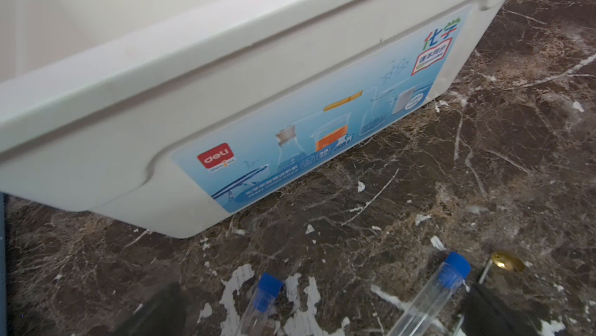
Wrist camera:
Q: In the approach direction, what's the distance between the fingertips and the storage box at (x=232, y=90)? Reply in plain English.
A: Along the gripper's pointing direction, the storage box at (x=232, y=90) lies ahead of the fingertips by 0.048 metres.
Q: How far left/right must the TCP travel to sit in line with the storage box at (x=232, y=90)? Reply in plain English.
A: Compared with the fingertips, the storage box at (x=232, y=90) sits off to the side by 0.034 metres left.
